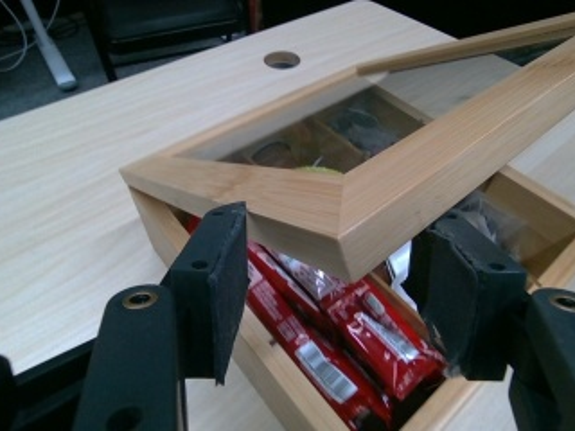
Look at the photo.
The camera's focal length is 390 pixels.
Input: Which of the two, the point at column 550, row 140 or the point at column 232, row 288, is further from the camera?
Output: point at column 550, row 140
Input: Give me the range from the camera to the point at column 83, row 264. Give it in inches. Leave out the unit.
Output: 12.3
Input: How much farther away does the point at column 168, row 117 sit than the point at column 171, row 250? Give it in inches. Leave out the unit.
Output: 7.5
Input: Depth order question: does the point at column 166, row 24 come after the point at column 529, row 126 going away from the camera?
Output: yes
